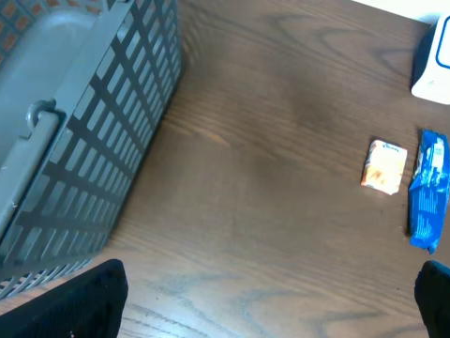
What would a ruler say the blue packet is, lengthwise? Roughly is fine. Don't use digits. Eighteen centimetres
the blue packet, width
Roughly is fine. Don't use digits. Six centimetres
